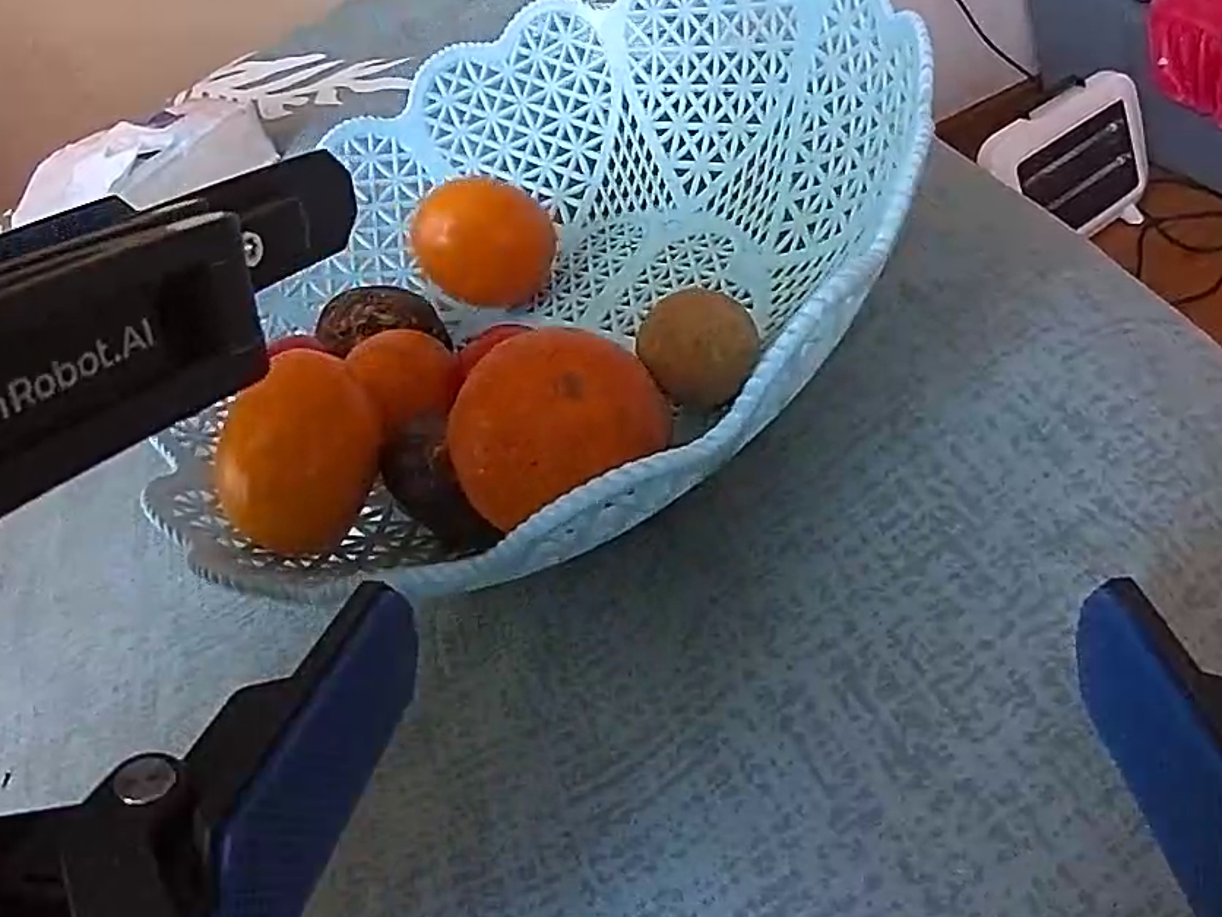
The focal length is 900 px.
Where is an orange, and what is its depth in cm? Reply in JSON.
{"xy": [483, 240], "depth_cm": 23.4}
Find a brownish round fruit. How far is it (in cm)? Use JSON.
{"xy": [699, 345], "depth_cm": 18.9}
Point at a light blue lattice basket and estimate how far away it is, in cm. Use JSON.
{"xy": [750, 94], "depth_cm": 25.3}
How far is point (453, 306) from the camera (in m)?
0.265
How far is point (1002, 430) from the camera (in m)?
0.172
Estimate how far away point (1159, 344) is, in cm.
18.2
